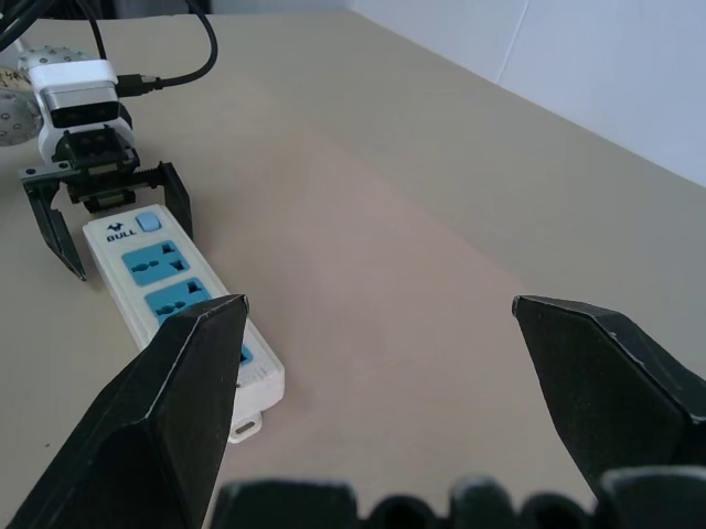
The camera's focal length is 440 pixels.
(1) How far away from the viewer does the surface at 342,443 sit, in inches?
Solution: Somewhere near 9.7 inches.
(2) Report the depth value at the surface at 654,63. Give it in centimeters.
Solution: The surface at 654,63 sits about 55.8 centimeters away.
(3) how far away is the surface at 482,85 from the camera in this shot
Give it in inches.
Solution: That's 28.9 inches.
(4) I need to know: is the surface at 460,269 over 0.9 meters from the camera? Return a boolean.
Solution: false
